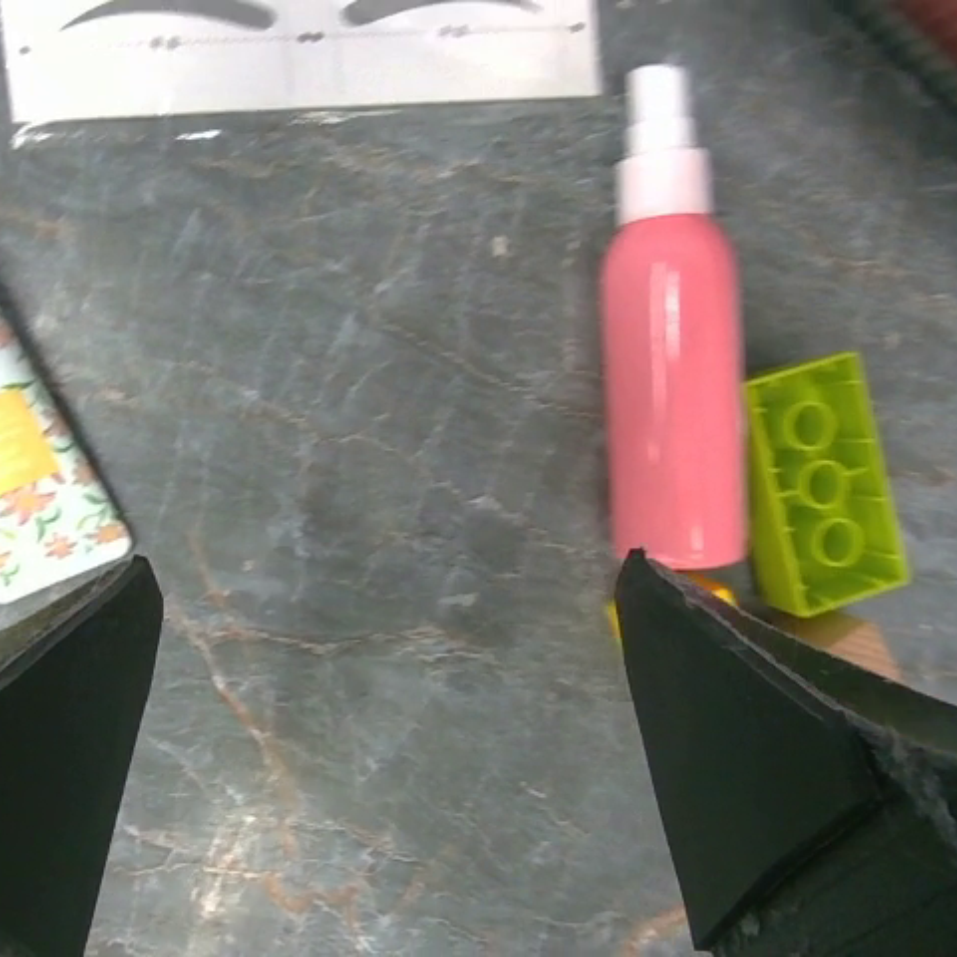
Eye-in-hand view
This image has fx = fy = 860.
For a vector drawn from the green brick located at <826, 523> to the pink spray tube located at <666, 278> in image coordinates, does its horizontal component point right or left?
left

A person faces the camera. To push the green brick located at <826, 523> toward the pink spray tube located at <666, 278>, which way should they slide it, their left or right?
right

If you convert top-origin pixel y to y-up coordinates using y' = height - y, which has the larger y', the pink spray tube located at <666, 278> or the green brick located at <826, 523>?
the pink spray tube

